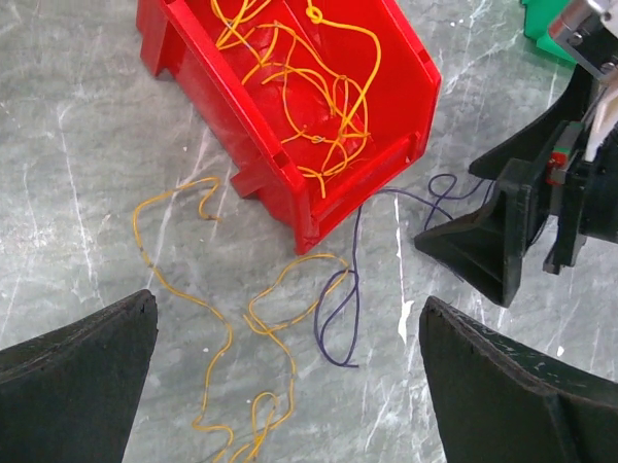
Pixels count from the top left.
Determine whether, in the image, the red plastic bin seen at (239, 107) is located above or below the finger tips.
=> above
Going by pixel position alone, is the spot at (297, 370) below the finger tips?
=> yes
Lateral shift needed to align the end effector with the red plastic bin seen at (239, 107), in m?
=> 0.027 meters to the left
